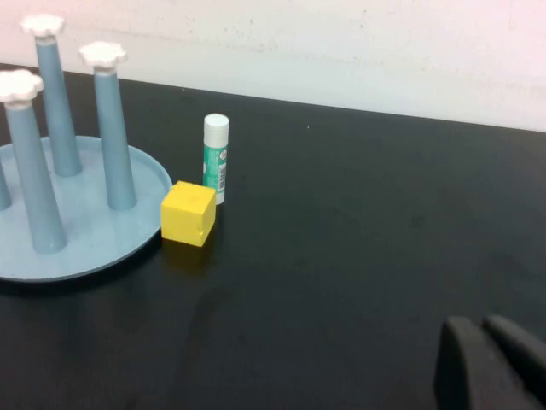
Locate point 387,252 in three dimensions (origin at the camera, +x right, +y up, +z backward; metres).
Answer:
(0.103, -0.035, -0.440)

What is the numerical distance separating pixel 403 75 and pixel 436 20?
0.072m

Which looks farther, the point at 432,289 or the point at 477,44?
the point at 477,44

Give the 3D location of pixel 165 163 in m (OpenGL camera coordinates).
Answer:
(-0.098, 0.047, -0.502)

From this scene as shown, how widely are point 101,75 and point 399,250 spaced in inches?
10.82

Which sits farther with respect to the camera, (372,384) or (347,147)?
(347,147)

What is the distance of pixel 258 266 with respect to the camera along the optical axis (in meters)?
0.409

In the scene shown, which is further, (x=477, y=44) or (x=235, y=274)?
(x=477, y=44)

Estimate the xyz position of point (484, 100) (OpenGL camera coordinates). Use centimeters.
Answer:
(27.5, 14.0, -65.6)

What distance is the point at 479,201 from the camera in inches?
20.26

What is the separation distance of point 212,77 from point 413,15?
0.247 m

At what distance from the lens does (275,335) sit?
360 mm

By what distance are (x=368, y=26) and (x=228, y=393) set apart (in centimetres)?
45.4

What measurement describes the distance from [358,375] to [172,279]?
5.89 inches

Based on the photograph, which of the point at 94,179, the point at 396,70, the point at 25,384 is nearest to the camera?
the point at 25,384

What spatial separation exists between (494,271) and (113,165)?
0.326 m

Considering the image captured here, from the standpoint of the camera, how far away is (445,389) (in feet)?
0.357

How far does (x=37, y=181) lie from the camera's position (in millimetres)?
349

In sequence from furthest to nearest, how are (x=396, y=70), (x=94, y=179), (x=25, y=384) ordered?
(x=396, y=70) > (x=94, y=179) > (x=25, y=384)

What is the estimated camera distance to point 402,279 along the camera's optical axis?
0.417 m

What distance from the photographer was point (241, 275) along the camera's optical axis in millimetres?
398

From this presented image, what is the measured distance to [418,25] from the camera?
0.600 m

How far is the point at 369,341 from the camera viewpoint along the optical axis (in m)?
0.367
